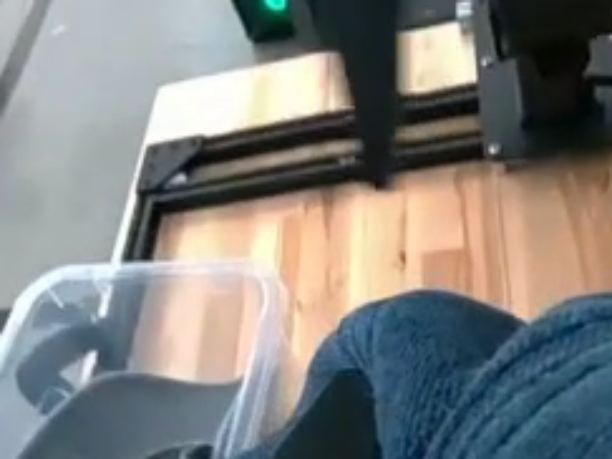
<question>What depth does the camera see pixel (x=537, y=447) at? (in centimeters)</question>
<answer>7.0</answer>
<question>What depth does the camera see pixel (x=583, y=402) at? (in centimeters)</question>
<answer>7.2</answer>
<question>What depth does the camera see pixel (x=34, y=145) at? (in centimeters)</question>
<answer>243.1</answer>
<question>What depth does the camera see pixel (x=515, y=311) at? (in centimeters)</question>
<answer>58.2</answer>
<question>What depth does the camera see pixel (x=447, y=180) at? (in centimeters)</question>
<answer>68.4</answer>
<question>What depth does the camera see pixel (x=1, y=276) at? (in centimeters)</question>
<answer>210.2</answer>
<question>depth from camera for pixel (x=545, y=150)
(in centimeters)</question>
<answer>65.3</answer>
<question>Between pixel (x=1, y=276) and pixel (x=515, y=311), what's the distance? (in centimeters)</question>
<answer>178.3</answer>
